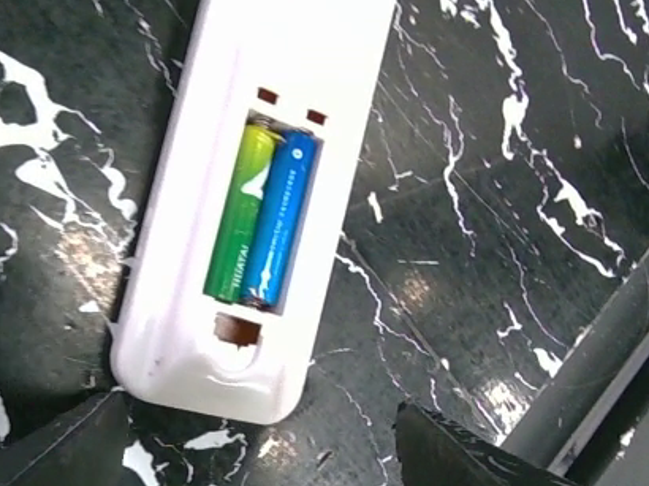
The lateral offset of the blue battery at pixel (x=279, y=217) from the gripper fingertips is 0.5 cm right.
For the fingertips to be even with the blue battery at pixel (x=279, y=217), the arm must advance 3.8 cm.
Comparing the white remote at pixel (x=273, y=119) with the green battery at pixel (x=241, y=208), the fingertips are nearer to the green battery.
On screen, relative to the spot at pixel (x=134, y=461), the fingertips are higher.
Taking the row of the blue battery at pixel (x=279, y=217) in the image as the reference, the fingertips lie below it.
